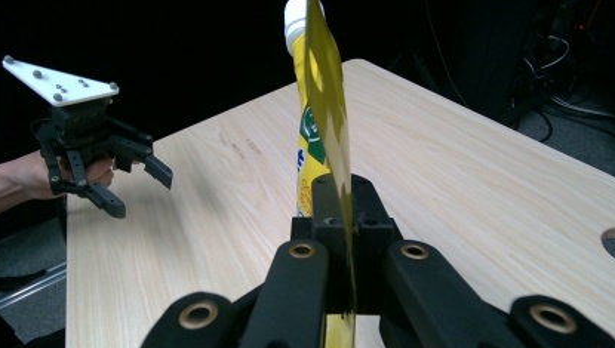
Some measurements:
I'd like to know the distance between point (589, 51) and point (30, 70). (Unit: cm) Number only.
Answer:
184.9
what's the real distance point (12, 237) to point (160, 203)
(Unit: cm) Number only.
Answer:
143.3
20 cm — is point (92, 249) closer than that to the camera?
Answer:
No
Estimate the camera's range to point (160, 203). (Unit: cm) Number only.
Answer:
45.7
